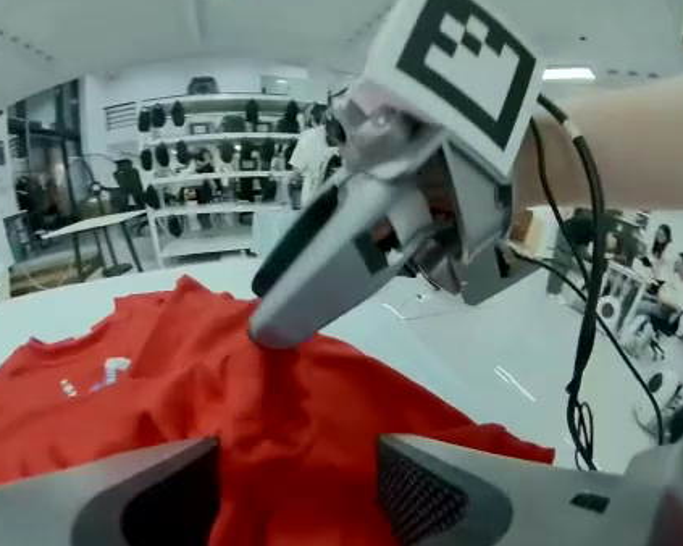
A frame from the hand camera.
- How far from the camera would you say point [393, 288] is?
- 245.7 centimetres
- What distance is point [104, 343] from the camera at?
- 18.6 centimetres
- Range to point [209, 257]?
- 280.3 centimetres
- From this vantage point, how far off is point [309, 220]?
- 16.5 centimetres
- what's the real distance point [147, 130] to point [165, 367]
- 299.8 centimetres
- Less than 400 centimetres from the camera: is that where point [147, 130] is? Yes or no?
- yes
